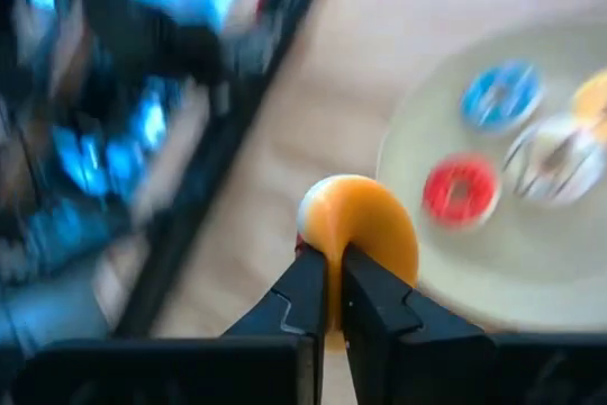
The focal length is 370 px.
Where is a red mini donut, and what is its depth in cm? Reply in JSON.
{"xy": [460, 195], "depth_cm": 23.8}
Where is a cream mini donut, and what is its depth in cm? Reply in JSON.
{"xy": [555, 161], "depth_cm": 21.1}
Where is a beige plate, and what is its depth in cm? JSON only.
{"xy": [555, 269], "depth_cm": 20.8}
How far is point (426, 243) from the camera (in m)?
0.258
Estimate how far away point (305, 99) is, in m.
0.381
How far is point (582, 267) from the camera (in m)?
0.201
